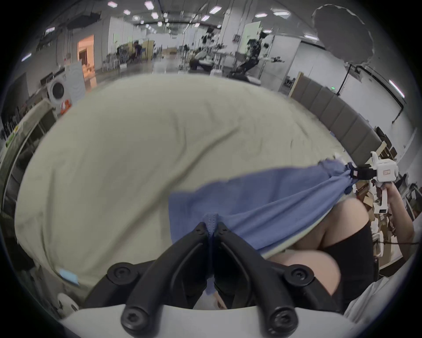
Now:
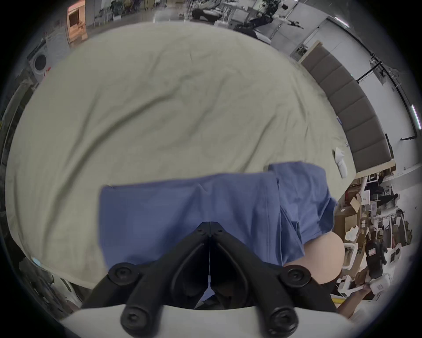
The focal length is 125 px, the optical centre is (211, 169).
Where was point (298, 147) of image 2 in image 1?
[310, 155]
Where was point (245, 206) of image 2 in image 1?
[300, 179]
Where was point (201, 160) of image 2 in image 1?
[271, 162]
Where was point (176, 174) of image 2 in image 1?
[264, 169]
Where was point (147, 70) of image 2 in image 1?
[213, 113]
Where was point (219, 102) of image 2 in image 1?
[264, 135]
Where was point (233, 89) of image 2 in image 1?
[266, 127]
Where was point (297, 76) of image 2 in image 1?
[293, 109]
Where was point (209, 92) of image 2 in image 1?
[257, 130]
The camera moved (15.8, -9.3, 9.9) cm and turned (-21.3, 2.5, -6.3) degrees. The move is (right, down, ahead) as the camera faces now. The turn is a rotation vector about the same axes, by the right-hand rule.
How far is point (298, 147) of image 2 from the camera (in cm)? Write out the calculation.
Match in image 1: (310, 155)
Lens distortion: too large to triangulate
Estimated depth ~ 25.0 cm
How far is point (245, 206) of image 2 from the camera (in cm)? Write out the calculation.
Match in image 1: (300, 179)
Lens distortion: too large to triangulate
Estimated depth ~ 14.9 cm
